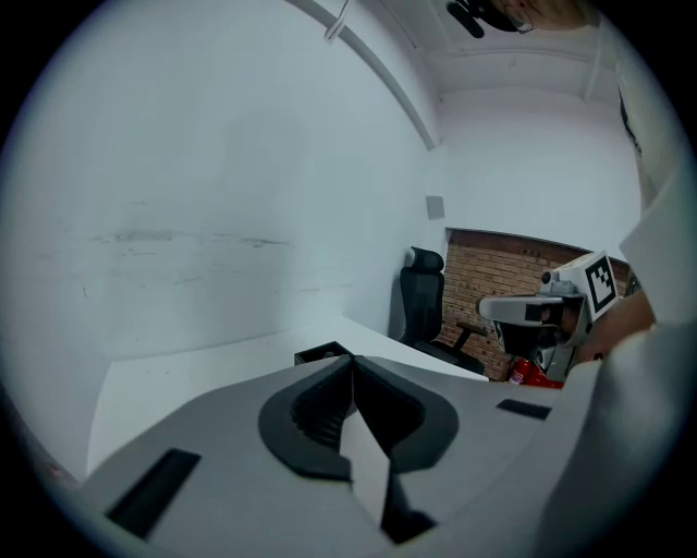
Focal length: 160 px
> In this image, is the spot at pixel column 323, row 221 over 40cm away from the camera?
Yes.
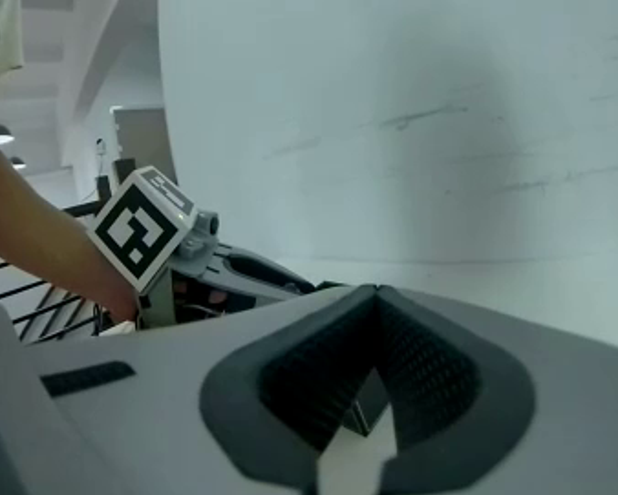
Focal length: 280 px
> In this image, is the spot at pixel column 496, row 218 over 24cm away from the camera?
Yes.
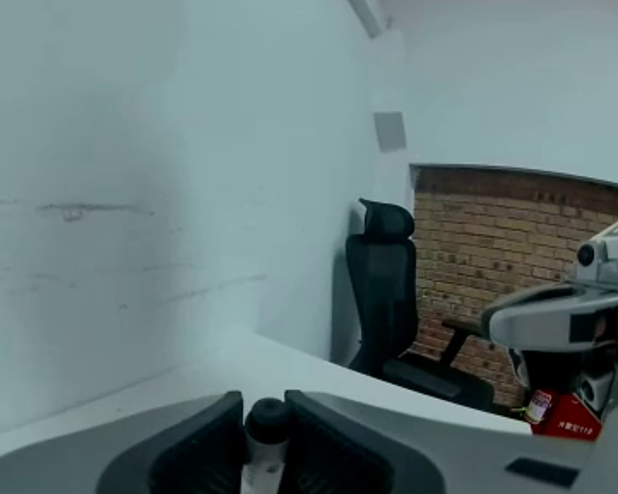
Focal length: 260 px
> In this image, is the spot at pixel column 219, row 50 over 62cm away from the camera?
No.
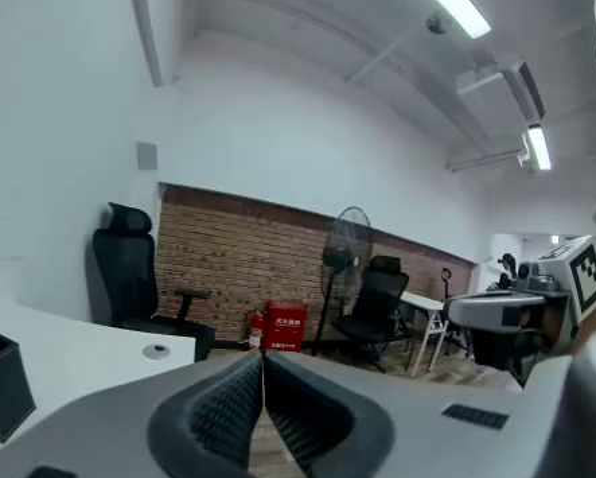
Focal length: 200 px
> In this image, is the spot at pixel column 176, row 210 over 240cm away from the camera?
No.
